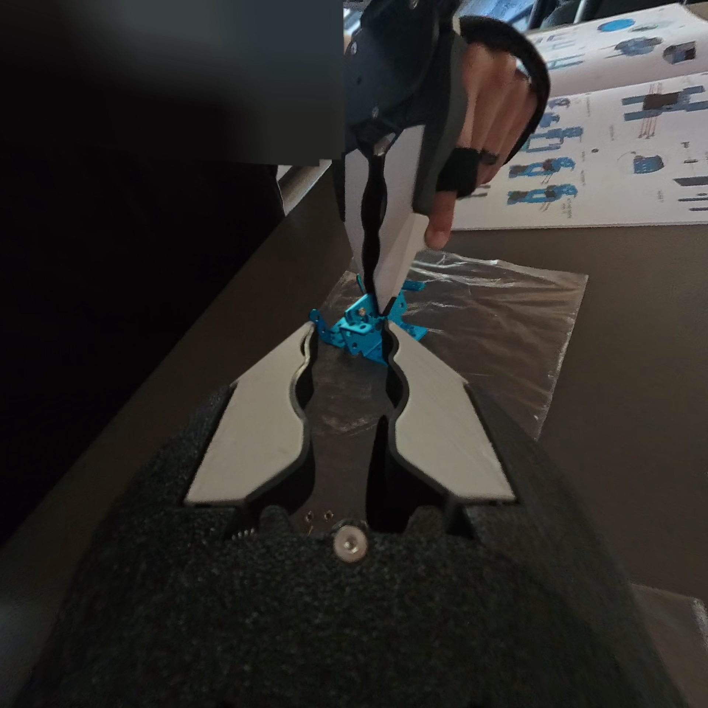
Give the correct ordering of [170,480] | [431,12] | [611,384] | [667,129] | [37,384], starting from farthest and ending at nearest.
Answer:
[667,129] → [37,384] → [611,384] → [431,12] → [170,480]

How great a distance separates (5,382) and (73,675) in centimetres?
22.6

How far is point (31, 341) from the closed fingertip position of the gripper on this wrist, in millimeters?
207

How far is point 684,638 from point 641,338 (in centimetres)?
14.2

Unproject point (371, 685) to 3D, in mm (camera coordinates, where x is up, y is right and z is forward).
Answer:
(-42, 2, 38)

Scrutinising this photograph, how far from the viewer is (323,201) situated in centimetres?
34.0

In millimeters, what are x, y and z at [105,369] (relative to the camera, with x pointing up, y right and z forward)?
(-12, -193, 231)

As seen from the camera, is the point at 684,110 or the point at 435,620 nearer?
the point at 435,620

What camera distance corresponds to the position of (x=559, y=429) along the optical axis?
163 millimetres

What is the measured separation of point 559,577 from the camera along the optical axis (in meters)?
0.05

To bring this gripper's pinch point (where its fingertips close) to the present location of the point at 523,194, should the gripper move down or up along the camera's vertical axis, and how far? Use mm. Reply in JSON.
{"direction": "up", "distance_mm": 126}

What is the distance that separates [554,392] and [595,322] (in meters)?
0.06

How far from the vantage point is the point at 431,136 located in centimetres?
14.5

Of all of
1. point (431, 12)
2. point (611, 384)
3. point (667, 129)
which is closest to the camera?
point (431, 12)

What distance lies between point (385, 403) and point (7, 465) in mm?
249

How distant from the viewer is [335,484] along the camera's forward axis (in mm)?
177

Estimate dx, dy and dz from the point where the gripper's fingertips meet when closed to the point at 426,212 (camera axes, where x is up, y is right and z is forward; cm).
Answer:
(6.2, 4.0, 1.1)

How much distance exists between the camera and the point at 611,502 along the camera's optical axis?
0.14m

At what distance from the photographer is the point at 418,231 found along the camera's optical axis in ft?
0.55

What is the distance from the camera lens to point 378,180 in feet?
0.60

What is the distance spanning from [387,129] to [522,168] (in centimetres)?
18.4

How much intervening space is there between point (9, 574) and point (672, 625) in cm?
36.6

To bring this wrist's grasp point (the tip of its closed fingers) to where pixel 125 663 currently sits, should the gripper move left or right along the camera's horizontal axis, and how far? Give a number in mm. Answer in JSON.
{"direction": "left", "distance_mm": 29}

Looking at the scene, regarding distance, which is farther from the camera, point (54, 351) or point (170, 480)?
point (54, 351)

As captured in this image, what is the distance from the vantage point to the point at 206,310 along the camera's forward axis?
29.0 centimetres

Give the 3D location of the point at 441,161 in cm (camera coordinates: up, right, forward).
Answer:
(9.6, 4.4, 14.9)

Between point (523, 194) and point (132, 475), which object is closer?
point (132, 475)
